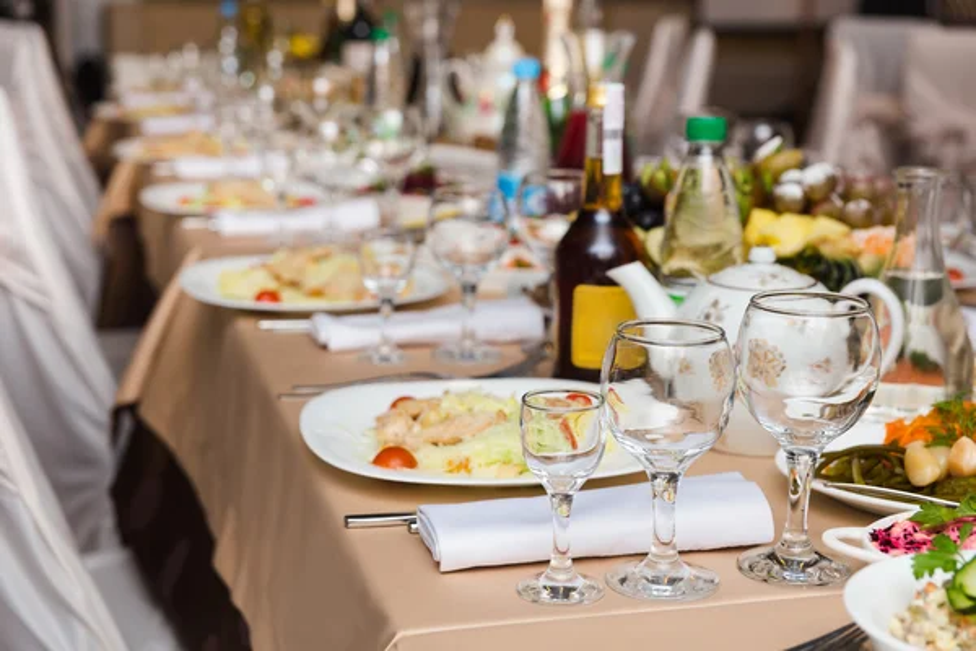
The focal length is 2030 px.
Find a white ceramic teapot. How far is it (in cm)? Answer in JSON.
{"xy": [729, 316], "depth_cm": 142.9}
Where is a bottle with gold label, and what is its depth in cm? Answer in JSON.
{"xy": [594, 246], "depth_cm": 155.0}
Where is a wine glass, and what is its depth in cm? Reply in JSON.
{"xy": [806, 406], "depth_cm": 119.1}
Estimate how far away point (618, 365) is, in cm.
117.2
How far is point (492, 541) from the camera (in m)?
1.217
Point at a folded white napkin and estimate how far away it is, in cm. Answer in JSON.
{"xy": [596, 524], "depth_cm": 123.8}
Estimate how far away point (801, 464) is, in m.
1.214
